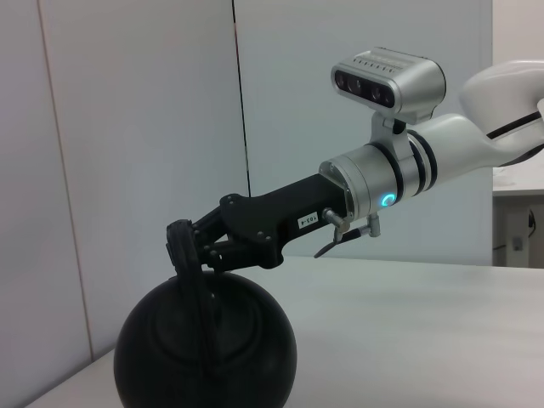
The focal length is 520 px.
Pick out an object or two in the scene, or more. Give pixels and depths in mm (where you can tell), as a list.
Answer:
- white panelled wall [137, 153]: 656 mm
- handle [193, 281]: 348 mm
- teapot [205, 352]

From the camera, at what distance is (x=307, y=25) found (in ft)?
2.669

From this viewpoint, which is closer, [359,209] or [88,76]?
[359,209]

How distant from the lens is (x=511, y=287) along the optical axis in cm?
69.3

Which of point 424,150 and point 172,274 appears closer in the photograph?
point 424,150

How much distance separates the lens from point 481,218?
78.1 cm

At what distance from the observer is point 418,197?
81.0 centimetres

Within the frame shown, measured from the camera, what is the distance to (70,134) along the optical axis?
561mm

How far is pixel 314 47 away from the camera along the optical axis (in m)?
0.816

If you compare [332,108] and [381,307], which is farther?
[332,108]

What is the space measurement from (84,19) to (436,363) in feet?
1.701

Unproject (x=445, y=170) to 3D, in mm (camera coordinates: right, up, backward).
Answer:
(140, 28, -407)

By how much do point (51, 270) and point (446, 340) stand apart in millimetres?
426

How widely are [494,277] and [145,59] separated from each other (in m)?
0.559

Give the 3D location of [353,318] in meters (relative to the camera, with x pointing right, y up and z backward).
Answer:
(0.107, -0.139, -0.641)

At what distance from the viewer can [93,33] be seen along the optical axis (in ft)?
1.924

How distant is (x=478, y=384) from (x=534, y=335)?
0.416 feet

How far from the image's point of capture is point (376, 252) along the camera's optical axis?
2.824 feet
